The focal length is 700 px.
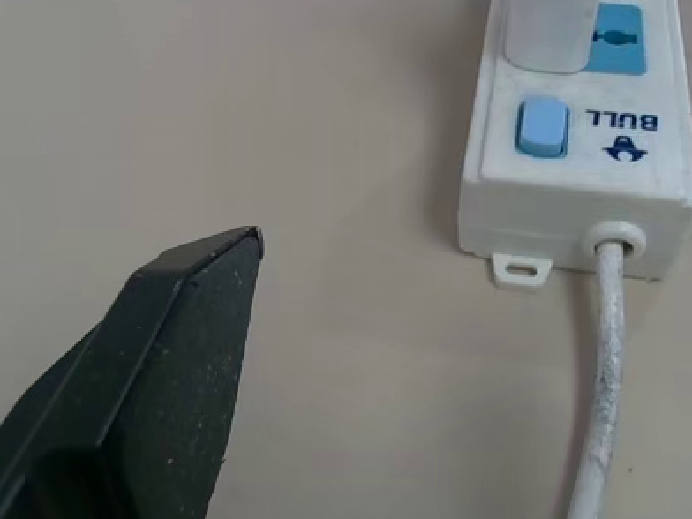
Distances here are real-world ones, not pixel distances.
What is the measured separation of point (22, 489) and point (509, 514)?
0.112 m

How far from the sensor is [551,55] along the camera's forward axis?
0.166 metres

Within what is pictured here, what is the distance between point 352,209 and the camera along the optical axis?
19.7 centimetres

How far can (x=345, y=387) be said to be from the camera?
0.546 ft

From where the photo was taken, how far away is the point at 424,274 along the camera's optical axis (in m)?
0.183

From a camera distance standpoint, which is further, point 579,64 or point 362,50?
point 362,50

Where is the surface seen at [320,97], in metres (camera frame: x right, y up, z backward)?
(-0.008, 0.052, -0.222)

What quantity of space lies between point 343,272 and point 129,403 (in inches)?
4.81

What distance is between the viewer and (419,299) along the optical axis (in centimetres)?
17.9

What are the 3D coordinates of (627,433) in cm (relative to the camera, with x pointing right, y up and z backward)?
(6.3, -3.9, -15.3)

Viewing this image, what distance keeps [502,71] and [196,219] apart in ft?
0.304

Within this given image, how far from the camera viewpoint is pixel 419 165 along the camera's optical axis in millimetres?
204

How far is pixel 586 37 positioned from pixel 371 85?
7.9 cm

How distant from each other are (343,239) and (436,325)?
3.6cm

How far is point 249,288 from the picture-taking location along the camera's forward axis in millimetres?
98

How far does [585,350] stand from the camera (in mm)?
166

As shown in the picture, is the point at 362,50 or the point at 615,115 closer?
the point at 615,115

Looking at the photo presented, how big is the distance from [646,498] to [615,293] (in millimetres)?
44

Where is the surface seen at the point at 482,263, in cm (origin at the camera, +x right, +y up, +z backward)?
(3.6, -0.1, -18.3)

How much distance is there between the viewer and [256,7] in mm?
252

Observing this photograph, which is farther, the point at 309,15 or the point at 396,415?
the point at 309,15
